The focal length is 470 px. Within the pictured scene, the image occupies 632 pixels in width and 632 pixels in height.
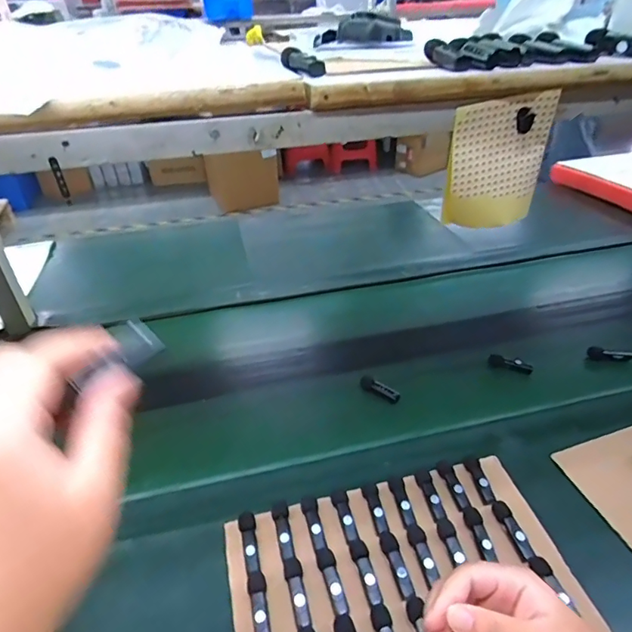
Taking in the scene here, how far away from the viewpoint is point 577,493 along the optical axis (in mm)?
566

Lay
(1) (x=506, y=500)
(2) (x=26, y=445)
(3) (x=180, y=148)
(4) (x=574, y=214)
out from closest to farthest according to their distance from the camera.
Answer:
1. (2) (x=26, y=445)
2. (3) (x=180, y=148)
3. (1) (x=506, y=500)
4. (4) (x=574, y=214)

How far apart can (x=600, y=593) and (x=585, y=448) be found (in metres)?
0.18

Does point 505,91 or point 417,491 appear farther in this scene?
point 417,491

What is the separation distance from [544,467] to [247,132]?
1.731 feet

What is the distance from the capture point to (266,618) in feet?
1.51

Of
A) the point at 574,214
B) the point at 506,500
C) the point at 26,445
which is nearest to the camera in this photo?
the point at 26,445

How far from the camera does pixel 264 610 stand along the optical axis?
465 mm

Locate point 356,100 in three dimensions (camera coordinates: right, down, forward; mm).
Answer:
(32, -173, 380)

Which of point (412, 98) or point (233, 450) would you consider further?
point (233, 450)

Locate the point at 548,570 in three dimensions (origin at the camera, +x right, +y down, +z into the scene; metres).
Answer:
(0.238, 0.261, 0.485)

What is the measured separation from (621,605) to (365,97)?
538mm

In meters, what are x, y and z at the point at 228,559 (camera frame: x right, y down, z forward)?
(-0.094, 0.262, 0.511)

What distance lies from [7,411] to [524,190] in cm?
46.5

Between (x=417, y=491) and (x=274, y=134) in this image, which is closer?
(x=274, y=134)

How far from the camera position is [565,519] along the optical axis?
0.54m

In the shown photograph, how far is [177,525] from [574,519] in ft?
1.49

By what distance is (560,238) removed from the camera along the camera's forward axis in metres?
1.27

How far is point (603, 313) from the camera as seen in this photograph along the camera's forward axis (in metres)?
0.94

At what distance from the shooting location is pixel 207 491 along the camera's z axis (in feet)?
1.90

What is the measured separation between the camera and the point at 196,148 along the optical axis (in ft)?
1.24

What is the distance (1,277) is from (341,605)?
0.74 m

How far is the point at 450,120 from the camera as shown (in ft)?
1.36
